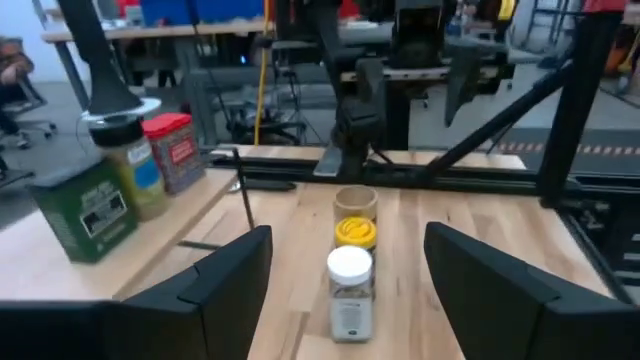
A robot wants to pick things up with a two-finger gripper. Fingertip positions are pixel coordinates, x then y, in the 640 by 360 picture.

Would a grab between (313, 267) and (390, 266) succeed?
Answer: Yes

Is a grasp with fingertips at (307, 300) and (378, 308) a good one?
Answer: No

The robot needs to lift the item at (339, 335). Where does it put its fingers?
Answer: [[319, 263], [389, 266]]

